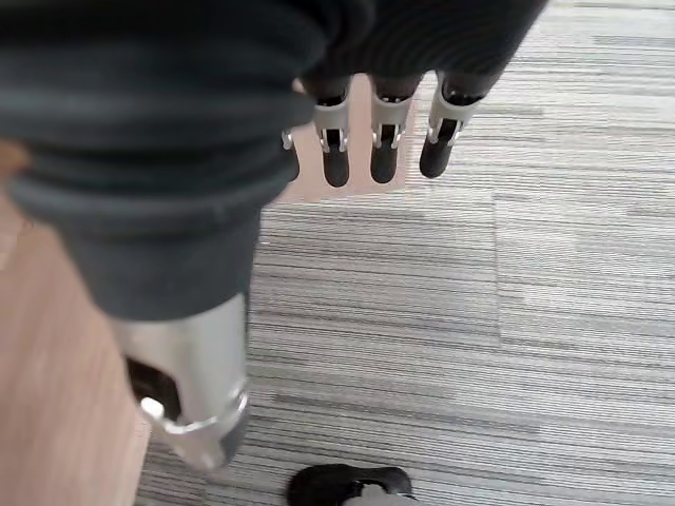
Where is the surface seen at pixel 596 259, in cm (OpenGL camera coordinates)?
(42.6, 1.5, -51.8)

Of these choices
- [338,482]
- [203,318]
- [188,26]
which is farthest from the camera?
[338,482]

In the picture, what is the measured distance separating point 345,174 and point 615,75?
770 mm

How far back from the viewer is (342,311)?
0.512 metres

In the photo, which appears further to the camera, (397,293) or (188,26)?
(397,293)

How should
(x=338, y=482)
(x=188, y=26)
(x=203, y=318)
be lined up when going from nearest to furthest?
(x=188, y=26), (x=203, y=318), (x=338, y=482)

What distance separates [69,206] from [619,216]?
71.6cm

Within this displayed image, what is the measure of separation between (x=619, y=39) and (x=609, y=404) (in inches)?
28.07

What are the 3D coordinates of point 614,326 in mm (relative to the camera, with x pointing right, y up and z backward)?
(428, -83, -488)

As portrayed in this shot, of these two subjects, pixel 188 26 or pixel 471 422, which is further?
pixel 471 422

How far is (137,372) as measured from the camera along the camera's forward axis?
7.3 centimetres

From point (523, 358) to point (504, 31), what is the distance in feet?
1.674

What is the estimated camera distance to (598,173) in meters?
0.564

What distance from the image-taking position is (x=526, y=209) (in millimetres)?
551

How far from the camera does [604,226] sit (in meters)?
0.535

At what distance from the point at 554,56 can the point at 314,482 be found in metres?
0.868

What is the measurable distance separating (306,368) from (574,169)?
1.830 feet

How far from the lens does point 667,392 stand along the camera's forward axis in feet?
1.513

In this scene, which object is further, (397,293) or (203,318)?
(397,293)

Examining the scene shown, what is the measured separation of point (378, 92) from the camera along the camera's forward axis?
13.9cm

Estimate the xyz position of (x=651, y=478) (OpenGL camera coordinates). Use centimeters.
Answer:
(44.0, -27.8, -43.4)

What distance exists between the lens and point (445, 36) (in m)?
0.073

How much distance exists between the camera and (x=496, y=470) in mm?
442
